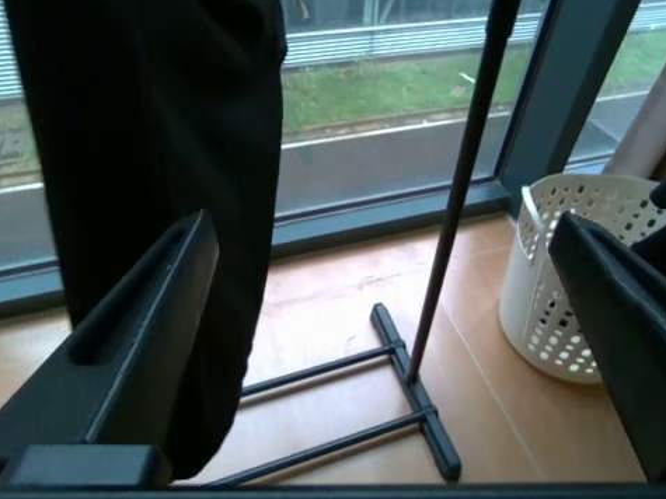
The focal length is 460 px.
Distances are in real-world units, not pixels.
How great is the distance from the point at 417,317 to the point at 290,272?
32.4 centimetres

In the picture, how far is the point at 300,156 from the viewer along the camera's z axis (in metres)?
1.10

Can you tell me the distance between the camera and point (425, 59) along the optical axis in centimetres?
102.2

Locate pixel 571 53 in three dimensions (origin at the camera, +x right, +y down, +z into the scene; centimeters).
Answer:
(49.4, -40.6, 92.5)

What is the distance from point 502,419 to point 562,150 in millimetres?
609

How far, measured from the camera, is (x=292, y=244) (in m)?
1.14

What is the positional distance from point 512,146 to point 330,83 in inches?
20.98

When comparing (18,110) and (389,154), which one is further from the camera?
(389,154)

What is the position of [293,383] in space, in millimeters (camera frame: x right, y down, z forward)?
(-79, 272, 939)

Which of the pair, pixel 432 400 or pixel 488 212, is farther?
pixel 488 212

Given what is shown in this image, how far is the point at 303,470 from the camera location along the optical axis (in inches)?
32.62

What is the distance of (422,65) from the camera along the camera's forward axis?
102.9 cm

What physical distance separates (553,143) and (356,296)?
57.2cm

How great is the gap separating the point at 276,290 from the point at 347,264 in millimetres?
190

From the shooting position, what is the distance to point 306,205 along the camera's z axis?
3.961 feet

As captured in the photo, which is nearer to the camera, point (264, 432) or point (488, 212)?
point (264, 432)

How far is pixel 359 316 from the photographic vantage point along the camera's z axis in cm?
105.4

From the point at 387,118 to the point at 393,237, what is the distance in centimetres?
31.3

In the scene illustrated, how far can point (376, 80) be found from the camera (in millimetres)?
1022

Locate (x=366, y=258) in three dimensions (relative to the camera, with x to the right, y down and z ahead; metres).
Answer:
(0.087, 0.023, 1.178)

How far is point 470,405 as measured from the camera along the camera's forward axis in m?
0.94
